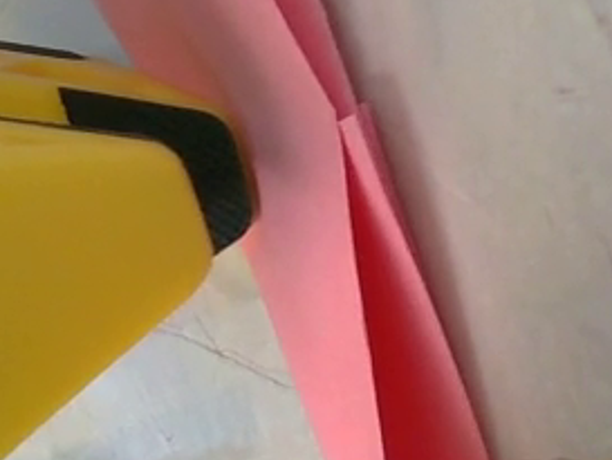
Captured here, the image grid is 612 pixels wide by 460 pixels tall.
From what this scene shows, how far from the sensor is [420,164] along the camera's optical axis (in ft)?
0.285

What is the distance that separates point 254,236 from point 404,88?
0.038 meters

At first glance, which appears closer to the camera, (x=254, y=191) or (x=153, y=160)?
(x=153, y=160)

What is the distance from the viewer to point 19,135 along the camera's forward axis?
8.6 centimetres

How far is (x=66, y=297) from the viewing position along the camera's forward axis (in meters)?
0.083

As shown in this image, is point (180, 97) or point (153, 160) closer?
point (153, 160)

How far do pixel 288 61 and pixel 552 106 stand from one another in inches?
1.39

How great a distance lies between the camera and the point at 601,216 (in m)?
0.069

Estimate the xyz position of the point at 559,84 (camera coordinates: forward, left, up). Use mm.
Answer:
(70, -20, 12)

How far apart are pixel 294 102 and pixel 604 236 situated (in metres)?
0.041

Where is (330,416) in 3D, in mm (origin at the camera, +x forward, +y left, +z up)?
(113, -3, -24)

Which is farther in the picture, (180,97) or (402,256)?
(180,97)

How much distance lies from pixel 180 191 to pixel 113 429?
0.407 feet

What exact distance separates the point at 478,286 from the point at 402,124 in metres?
0.018

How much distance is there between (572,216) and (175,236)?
0.130ft

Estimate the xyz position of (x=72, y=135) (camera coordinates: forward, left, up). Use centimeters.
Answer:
(9.0, 2.2, 0.9)

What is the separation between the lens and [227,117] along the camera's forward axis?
113 millimetres

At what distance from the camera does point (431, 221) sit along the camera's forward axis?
0.287ft

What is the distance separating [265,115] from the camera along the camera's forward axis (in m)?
0.105

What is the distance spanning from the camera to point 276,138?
0.104m

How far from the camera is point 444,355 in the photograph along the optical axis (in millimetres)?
87
